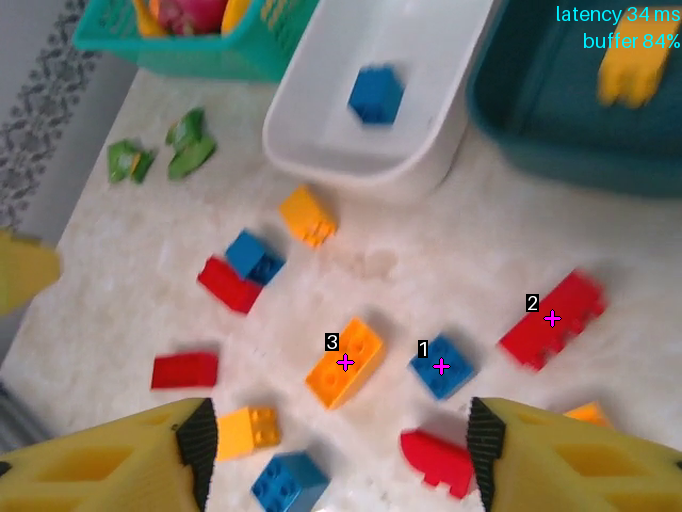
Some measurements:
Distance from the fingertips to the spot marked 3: 0.221 meters.
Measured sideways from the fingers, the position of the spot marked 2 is 0.122 meters right.
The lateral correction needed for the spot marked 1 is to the right.
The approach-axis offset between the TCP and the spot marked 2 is 0.132 meters.
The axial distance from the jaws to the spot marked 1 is 0.147 meters.
